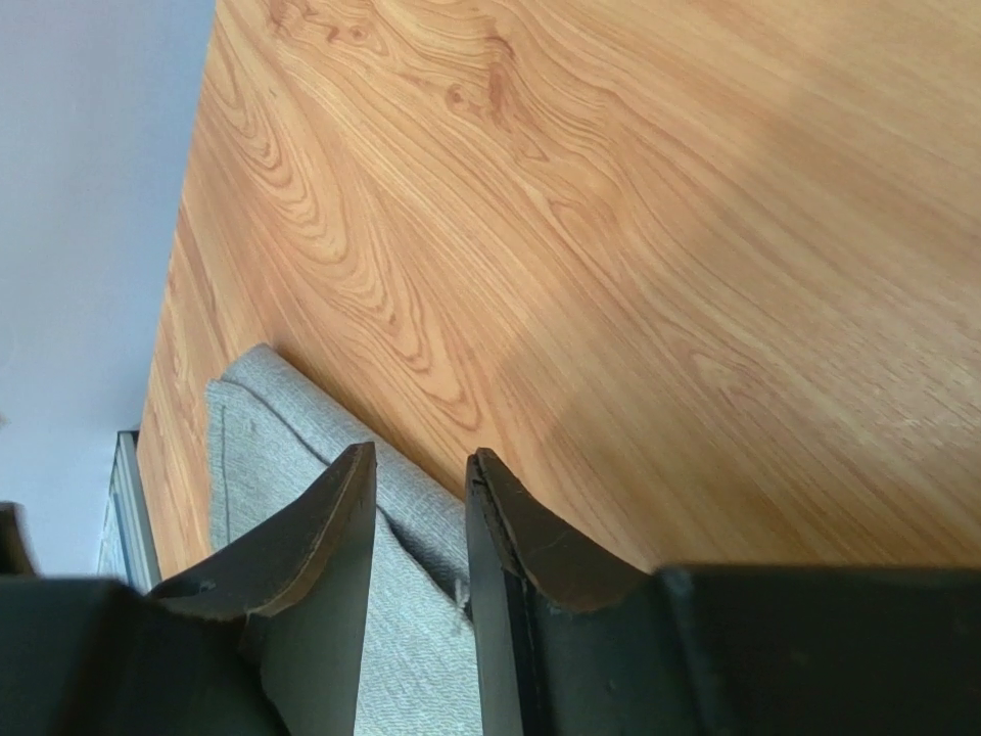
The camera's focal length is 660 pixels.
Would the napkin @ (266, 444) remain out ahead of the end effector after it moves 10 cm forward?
no

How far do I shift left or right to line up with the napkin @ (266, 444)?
left by 6.9 cm

